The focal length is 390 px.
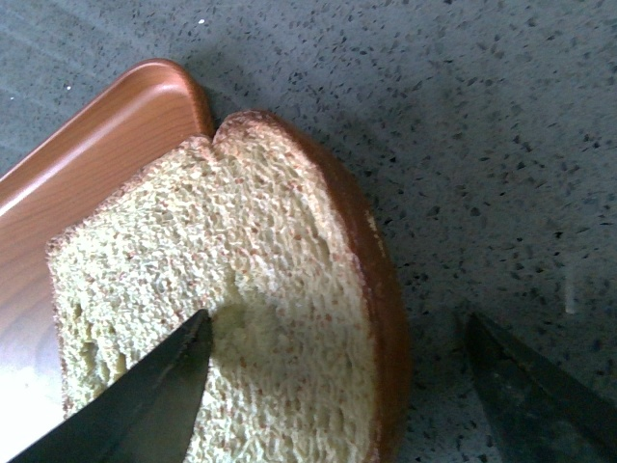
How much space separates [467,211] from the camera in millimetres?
110

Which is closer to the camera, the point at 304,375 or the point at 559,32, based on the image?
the point at 304,375

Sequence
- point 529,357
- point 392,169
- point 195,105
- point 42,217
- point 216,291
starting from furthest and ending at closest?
point 42,217
point 195,105
point 392,169
point 216,291
point 529,357

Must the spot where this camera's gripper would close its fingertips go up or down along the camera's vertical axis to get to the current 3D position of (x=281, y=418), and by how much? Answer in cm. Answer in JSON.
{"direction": "down", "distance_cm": 1.9}

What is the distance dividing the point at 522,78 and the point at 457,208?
4.1 cm

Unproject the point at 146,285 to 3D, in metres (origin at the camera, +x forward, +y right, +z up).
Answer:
(0.119, -0.050, -0.015)

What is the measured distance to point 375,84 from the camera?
0.128 meters

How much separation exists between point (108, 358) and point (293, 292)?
8.1cm

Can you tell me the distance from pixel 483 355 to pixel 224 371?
6.5 centimetres

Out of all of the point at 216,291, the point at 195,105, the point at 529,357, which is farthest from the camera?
the point at 195,105

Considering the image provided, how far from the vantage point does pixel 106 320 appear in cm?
13.0

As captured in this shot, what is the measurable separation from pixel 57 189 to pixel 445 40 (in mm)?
194

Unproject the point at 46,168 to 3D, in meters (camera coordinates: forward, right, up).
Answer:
(0.200, -0.137, 0.035)

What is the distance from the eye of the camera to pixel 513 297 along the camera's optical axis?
10.1cm

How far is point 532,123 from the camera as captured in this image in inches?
4.14

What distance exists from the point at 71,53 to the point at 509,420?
26.5 centimetres

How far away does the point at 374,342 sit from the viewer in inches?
2.99

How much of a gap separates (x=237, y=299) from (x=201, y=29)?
0.133 m

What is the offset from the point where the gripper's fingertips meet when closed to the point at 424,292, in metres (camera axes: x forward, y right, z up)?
(0.011, 0.026, 0.006)

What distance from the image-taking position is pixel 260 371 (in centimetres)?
9.1

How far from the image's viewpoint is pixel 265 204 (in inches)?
3.70

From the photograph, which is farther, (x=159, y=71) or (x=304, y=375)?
(x=159, y=71)

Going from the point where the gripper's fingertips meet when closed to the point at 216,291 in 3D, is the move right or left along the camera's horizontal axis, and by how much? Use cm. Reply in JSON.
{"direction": "left", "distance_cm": 3.2}

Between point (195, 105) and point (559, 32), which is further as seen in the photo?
point (195, 105)

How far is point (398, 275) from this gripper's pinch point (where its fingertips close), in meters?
0.027

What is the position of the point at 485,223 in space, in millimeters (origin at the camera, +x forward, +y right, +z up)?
(107, 50, 3)

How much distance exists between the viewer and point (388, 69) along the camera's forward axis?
0.126m
